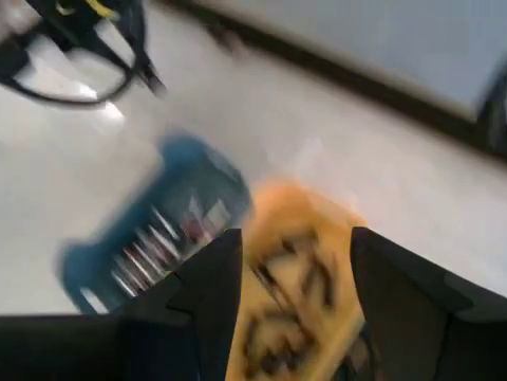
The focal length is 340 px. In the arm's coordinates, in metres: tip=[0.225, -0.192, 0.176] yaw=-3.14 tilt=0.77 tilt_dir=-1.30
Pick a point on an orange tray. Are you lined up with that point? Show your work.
Orange tray: pixel (298, 291)
Where the gripper would land, going straight down: (334, 292)
Error right in the image: about -0.028 m
Error up in the image: about 0.001 m
Image right, in the arm's axes = (cos(yaw), sin(yaw)) = (cos(-3.14), sin(-3.14)) = (-1.000, -0.002)
Image up, in the arm's axes = (-sin(yaw), cos(yaw)) = (0.002, -1.000)
Move = error right * image right + error up * image up = -0.028 * (-1.000, -0.002) + 0.001 * (0.002, -1.000) = (0.028, -0.001) m
New position = tip + move = (0.225, -0.192) + (0.028, -0.001) = (0.253, -0.193) m
Distance to move = sqrt(0.028^2 + (-0.001)^2) = 0.028 m
Lined up (within 0.02 m)? 0.028 >= 0.02, so no
